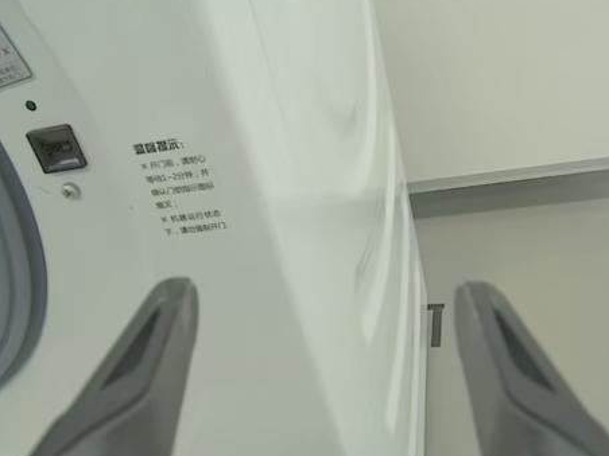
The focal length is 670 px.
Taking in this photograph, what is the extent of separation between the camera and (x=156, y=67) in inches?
9.33

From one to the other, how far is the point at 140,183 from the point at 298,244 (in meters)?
0.074

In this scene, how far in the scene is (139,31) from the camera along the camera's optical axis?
230 millimetres

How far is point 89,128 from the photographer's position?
0.274 m

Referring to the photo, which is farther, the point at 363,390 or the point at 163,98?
the point at 363,390

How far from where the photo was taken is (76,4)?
228 millimetres

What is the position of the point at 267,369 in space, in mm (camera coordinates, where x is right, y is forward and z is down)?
(-18, 315, 67)

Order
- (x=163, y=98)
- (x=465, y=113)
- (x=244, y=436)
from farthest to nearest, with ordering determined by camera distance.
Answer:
1. (x=465, y=113)
2. (x=244, y=436)
3. (x=163, y=98)

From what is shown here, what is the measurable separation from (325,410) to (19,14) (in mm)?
220

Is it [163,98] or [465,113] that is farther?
[465,113]

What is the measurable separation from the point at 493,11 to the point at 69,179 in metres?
0.626

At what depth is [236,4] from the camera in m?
0.249

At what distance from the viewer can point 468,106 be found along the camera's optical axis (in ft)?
2.762

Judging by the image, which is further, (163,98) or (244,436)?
(244,436)

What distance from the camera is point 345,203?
1.320 feet

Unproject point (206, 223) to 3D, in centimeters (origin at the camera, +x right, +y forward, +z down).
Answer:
(-4.1, 27.2, -0.2)

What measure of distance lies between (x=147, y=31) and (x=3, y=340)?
0.678ft

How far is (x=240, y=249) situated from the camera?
27.8 cm

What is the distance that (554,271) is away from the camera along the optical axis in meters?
0.820

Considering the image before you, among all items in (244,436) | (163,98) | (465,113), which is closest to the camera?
(163,98)

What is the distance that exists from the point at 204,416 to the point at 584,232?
682 mm

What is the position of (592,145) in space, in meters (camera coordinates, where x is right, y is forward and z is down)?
(0.366, 0.857, -0.105)

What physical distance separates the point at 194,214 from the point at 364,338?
0.185m
